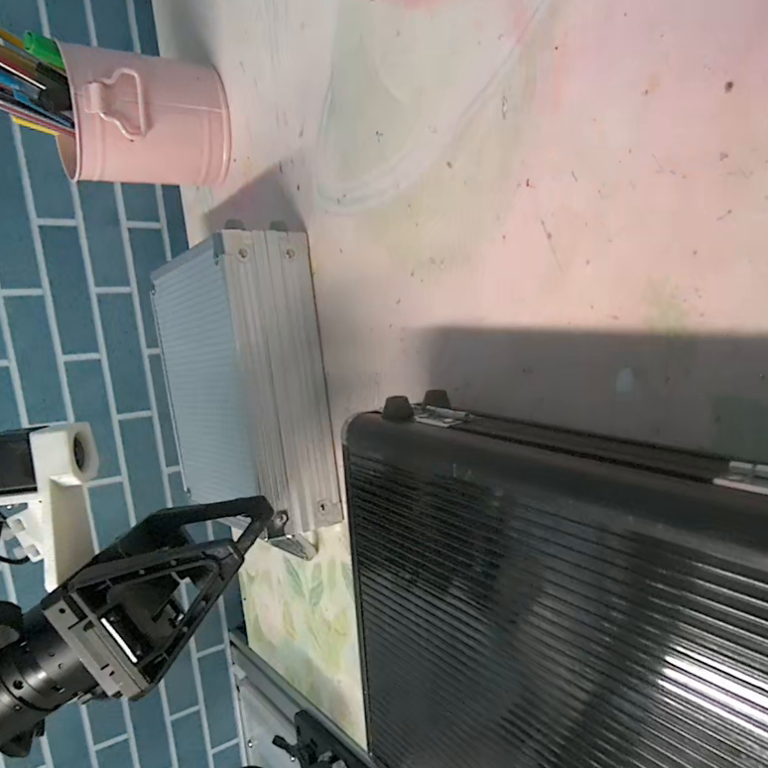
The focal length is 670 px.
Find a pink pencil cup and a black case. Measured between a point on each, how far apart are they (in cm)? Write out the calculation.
Pink pencil cup: pixel (150, 106), depth ≈ 50.6 cm
Black case: pixel (659, 644), depth ≈ 21.6 cm
Difference across the image ≈ 43.0 cm
Depth difference = 50.6 - 21.6 = 29.0 cm
Total distance = sqrt(difference across the image^2 + depth difference^2) = sqrt(43.0^2 + 29.0^2) = 51.9 cm
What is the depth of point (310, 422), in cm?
49.4
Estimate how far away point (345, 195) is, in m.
0.433
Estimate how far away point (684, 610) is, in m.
0.206
